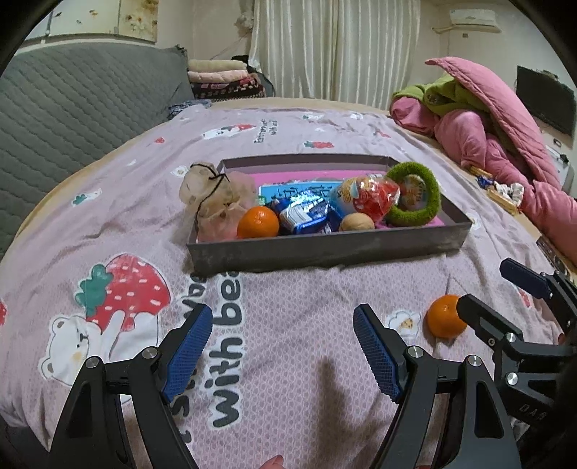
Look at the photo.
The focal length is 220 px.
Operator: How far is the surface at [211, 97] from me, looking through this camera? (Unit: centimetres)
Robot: roughly 149.1 centimetres
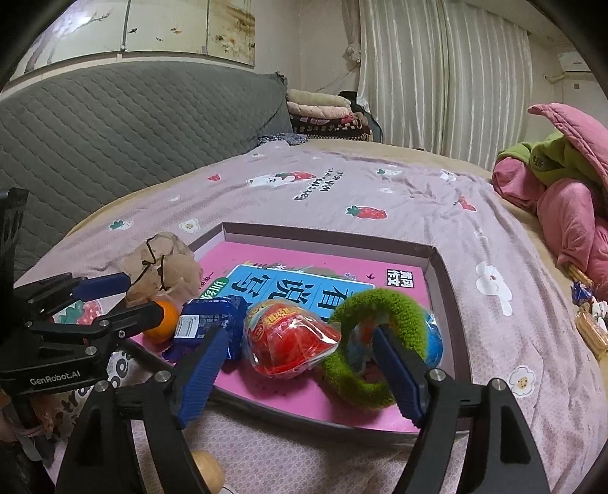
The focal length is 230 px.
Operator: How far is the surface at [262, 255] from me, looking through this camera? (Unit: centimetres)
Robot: roughly 30.3 centimetres
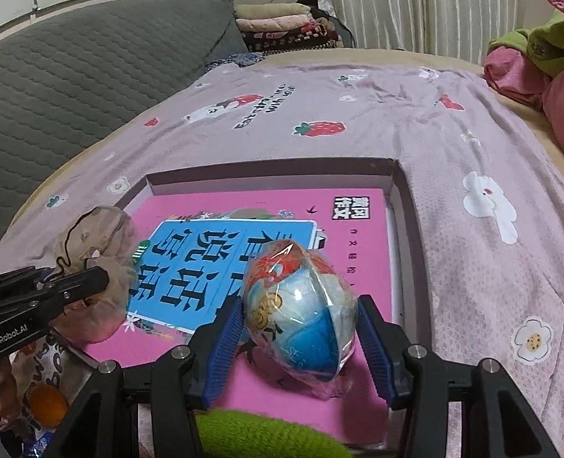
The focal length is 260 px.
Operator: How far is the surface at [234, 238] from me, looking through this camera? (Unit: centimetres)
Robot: roughly 21.6 centimetres
